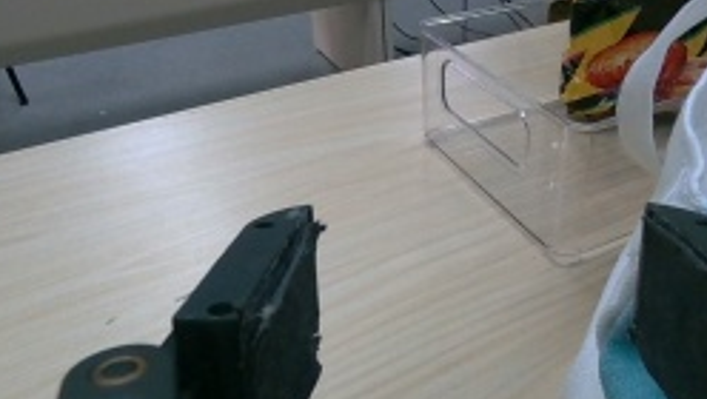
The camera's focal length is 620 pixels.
Looking at this photo, what's the depth of the surface at (78, 349), in inches? Return JSON. Answer: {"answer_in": 11}
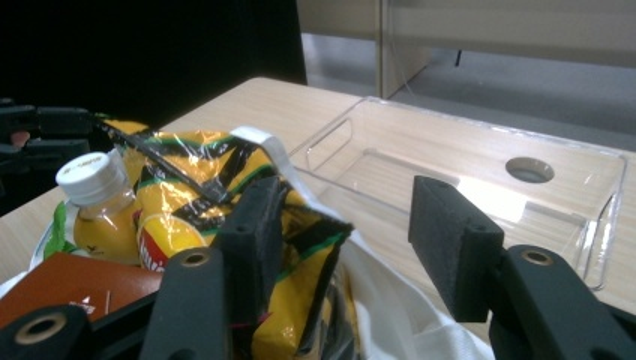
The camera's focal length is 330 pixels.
Looking at this photo, what's the depth of the surface at (522, 59), in inches? Return JSON. Answer: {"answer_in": 79}
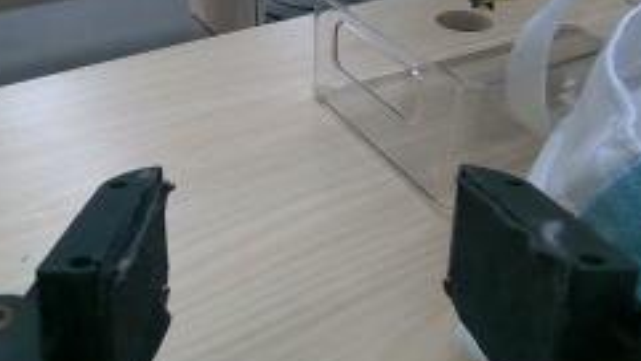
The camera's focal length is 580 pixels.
Looking at this photo, what's the depth of the surface at (59, 49), in inches? Return JSON. Answer: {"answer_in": 74}
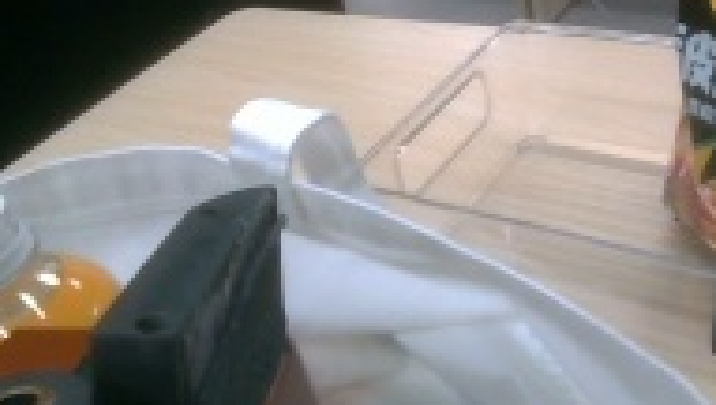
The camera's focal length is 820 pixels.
Looking at this photo, what's the depth of the surface at (151, 140), in inches? Return JSON. Answer: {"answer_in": 23}
